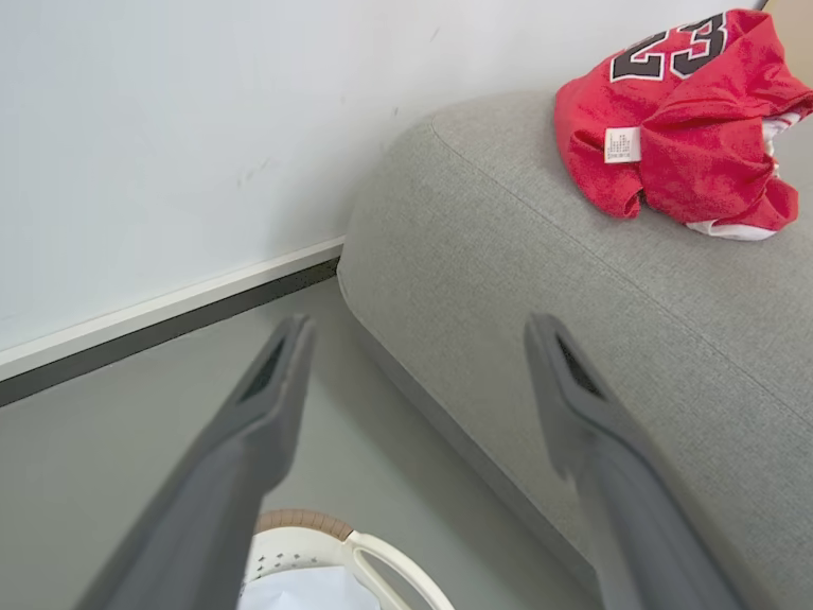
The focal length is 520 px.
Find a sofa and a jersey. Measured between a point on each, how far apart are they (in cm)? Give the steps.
Sofa: at (683, 342), depth ≈ 36.4 cm
Jersey: at (683, 131), depth ≈ 39.1 cm
Gap across the image ≈ 15.8 cm
Depth gap = 39.1 - 36.4 = 2.7 cm
Total distance = sqrt(gap across the image^2 + depth gap^2) = sqrt(15.8^2 + 2.7^2) = 16.0 cm
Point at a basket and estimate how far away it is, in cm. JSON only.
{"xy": [358, 547], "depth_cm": 35.9}
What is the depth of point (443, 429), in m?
0.550
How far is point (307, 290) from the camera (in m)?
0.729
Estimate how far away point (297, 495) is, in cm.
51.6
